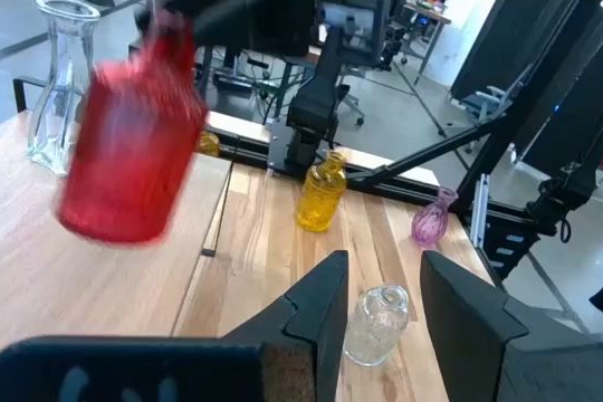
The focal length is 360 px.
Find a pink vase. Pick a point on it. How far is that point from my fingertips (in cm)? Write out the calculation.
Where the fingertips would meet: pixel (389, 267), depth ≈ 11.0 cm
Pink vase: pixel (429, 223), depth ≈ 65.3 cm
Forward = object depth - fingertip depth = 65.3 - 11.0 = 54.3 cm
Right of the fingertips ≈ 12.1 cm
Down from the fingertips ≈ 1.6 cm
Distance = √(forward² + right² + down²) = √(54.3² + 12.1² + 1.6²) = 55.7 cm
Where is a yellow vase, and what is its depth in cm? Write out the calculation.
Location: (325, 182)
Edge pixels: (310, 230), (336, 152)
Span in the image = √((336 - 310)² + (230 - 152)²) = 82 px
True span ≈ 13.3 cm
Distance = focal length × true span / span in the image = 360 × 13.3 / 82 = 58.4 cm
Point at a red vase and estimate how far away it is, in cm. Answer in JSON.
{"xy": [146, 111], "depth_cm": 17.9}
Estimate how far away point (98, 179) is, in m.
0.184
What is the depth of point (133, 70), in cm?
17.9
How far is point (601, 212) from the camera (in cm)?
399.0
